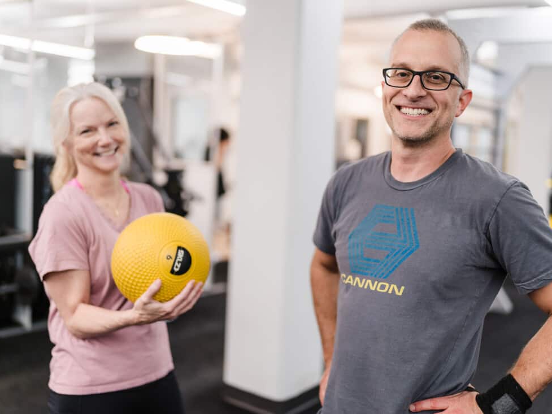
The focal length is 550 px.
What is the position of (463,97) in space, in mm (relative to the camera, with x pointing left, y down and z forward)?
(-471, -275, 1375)

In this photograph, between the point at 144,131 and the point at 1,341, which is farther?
the point at 144,131

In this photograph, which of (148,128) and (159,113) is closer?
(148,128)

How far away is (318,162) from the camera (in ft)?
10.9

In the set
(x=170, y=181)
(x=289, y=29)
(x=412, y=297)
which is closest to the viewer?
(x=412, y=297)

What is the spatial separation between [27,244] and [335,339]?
3.62 meters

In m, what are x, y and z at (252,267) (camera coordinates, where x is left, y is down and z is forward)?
(0.14, 0.36, 3.29)

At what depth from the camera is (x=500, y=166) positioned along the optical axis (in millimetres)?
5283

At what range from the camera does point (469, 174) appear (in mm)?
1295

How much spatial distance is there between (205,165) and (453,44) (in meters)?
6.17

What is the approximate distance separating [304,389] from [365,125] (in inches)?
341

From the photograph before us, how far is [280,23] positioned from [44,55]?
13.6ft

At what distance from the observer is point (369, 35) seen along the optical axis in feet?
26.2

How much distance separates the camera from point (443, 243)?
1.26 meters

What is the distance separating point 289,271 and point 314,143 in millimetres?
768

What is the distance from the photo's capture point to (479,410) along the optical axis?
123cm

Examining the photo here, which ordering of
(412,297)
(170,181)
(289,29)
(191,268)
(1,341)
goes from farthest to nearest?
(170,181)
(1,341)
(289,29)
(191,268)
(412,297)

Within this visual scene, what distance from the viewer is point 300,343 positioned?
3310 mm

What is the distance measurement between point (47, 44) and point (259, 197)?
12.9ft

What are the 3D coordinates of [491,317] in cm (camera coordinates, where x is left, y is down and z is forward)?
(-225, 115, 568)

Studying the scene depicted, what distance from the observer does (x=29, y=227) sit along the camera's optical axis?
4710 mm

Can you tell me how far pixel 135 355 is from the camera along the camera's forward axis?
5.40ft

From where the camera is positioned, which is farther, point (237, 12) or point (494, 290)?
point (237, 12)
